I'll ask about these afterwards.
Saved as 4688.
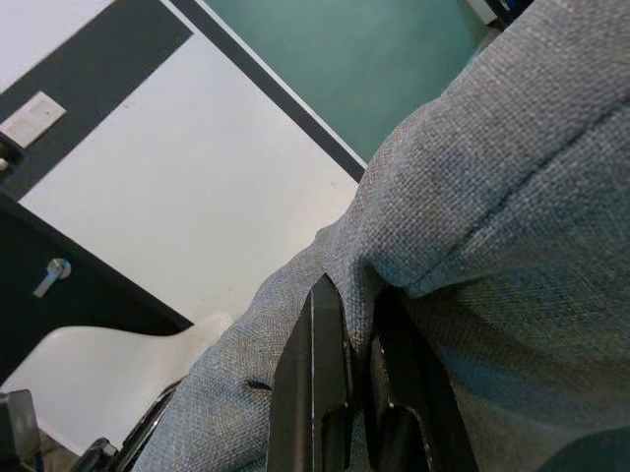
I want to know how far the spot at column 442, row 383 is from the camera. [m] 0.071 m
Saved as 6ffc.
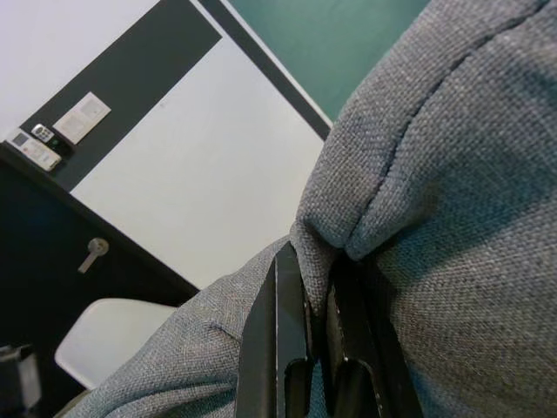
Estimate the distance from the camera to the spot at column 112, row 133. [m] 1.038 m
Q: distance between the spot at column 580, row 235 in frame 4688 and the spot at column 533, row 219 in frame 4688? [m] 0.008 m
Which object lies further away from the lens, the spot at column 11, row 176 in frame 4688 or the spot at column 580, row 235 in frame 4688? the spot at column 11, row 176 in frame 4688
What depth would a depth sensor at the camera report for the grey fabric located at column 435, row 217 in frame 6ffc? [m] 0.069 m
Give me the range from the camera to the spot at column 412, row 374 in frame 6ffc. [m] 0.088 m
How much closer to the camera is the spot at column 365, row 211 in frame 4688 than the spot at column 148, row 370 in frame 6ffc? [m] 0.031 m
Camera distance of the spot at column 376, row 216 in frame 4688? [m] 0.074 m
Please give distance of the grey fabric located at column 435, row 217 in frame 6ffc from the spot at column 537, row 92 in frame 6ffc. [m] 0.026 m
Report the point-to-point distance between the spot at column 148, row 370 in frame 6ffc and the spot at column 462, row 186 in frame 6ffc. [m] 0.103 m
